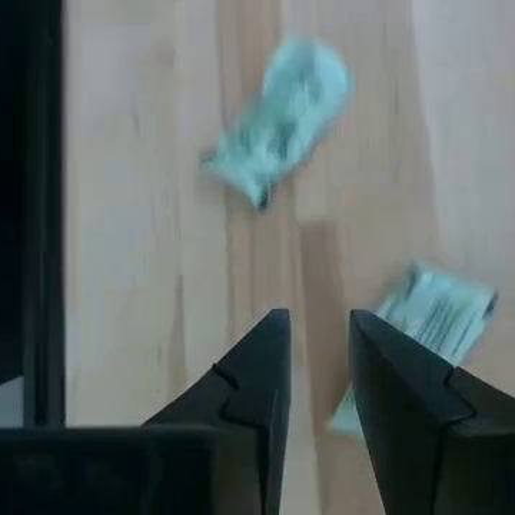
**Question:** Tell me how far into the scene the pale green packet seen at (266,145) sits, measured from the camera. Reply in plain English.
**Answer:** The camera depth at the pale green packet seen at (266,145) is 15.3cm.

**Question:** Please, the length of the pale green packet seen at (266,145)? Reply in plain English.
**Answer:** In real life, the pale green packet seen at (266,145) is about 5.5cm long.

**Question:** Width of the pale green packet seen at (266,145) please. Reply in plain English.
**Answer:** Side to side, the width of the pale green packet seen at (266,145) is about 2.5cm.

